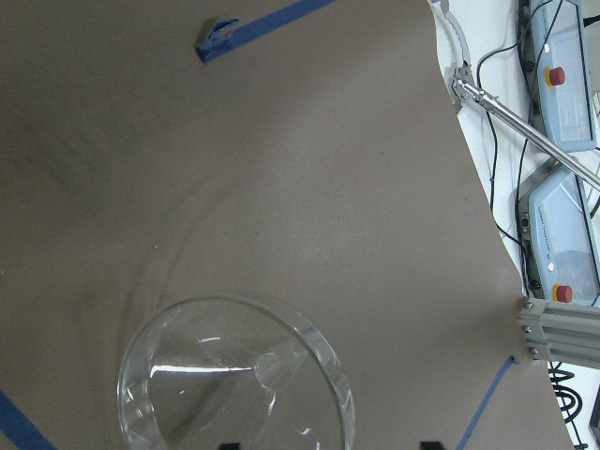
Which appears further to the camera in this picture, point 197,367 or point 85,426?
point 197,367

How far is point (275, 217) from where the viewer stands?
0.278 metres

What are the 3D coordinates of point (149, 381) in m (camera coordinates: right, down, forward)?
(-0.078, 0.080, 0.225)

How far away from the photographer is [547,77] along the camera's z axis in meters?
0.710

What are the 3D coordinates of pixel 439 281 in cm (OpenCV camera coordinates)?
(12.4, 4.9, 38.7)

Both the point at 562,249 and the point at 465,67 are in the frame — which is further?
the point at 562,249

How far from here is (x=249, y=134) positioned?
0.267 meters

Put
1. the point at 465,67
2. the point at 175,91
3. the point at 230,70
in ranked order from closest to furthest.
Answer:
the point at 175,91
the point at 230,70
the point at 465,67

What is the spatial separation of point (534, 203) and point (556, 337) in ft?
0.969

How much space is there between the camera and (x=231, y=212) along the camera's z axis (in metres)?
0.258

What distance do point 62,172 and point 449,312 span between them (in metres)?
0.330

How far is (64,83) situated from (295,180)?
0.142m

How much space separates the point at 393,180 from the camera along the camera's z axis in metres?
0.350

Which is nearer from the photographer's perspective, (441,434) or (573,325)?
(441,434)

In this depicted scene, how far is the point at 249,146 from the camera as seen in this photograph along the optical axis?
26.7 cm

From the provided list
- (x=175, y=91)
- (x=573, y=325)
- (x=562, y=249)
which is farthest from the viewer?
(x=562, y=249)

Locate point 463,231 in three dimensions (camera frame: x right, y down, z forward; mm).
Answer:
(155, 4, 412)

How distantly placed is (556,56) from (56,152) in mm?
820

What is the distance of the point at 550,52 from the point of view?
72.2cm

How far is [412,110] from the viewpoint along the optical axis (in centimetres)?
36.8

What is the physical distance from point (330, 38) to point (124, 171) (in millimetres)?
178

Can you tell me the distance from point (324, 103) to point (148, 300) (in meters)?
0.177

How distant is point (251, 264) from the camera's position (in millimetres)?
266
